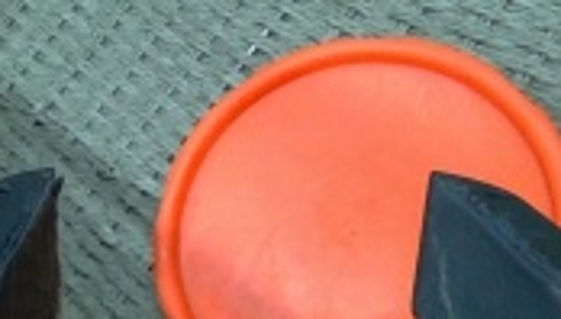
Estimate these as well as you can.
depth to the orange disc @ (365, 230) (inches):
10.1
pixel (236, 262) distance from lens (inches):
10.2
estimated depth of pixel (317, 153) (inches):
10.6
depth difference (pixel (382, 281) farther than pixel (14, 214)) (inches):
6.5
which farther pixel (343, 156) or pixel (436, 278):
pixel (343, 156)
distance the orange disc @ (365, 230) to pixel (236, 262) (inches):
1.9
